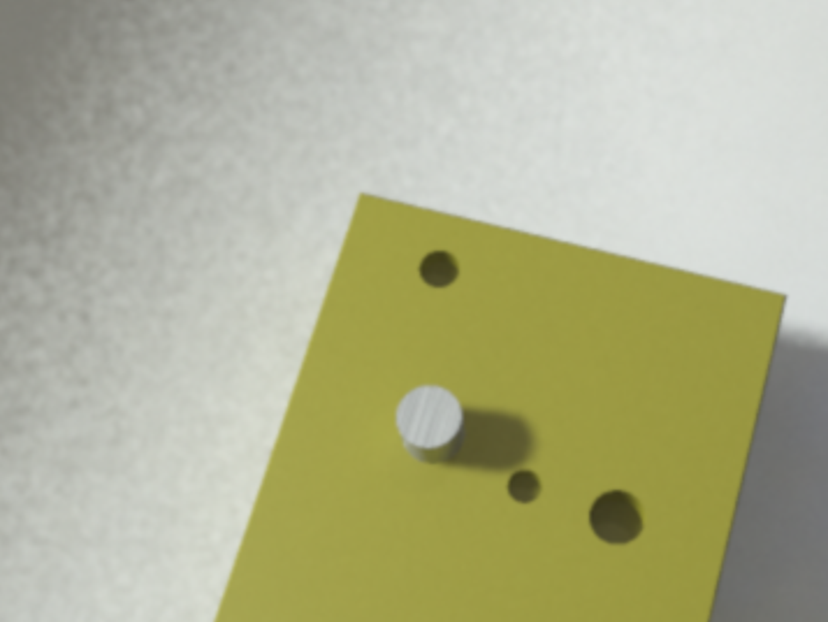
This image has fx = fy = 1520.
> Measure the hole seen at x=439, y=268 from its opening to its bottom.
About 0.2 inches
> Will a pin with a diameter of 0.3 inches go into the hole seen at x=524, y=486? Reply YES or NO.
NO
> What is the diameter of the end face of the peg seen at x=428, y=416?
About 0.4 inches
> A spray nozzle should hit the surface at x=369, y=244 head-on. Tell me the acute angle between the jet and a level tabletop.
About 90 deg
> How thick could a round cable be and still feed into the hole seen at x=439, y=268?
About 0.3 inches
